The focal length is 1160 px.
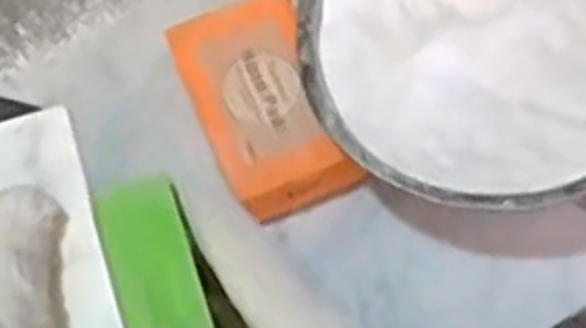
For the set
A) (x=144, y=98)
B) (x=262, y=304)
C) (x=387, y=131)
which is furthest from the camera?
(x=144, y=98)

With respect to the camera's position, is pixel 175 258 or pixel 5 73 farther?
pixel 5 73

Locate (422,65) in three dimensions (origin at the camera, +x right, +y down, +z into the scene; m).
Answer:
(0.056, -0.042, 0.496)

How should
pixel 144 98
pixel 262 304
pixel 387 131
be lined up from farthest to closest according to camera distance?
pixel 144 98 > pixel 387 131 > pixel 262 304

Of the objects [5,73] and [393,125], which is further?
[5,73]

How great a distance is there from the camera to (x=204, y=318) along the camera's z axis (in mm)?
384

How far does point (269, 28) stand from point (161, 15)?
74mm

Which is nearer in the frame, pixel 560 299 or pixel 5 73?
pixel 560 299

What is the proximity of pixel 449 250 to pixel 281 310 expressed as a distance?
132 mm

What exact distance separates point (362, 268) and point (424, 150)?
0.208 feet

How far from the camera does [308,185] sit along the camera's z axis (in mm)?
496

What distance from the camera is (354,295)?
499 mm

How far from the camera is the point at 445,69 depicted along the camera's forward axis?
496 millimetres

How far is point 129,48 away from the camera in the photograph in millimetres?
561

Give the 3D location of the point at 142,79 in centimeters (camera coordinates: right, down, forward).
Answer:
(-7.0, -3.9, 54.7)

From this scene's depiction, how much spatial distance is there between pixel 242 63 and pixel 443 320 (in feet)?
0.470

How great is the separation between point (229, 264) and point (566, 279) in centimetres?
16.6

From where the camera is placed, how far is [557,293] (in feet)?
1.613

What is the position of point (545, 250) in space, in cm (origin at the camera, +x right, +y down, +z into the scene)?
(11.0, 3.8, 50.2)

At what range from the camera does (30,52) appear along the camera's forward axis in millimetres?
571

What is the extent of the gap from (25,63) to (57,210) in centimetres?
17.1

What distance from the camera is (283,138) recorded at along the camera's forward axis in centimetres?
50.3

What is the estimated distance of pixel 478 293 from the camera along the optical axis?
0.494m
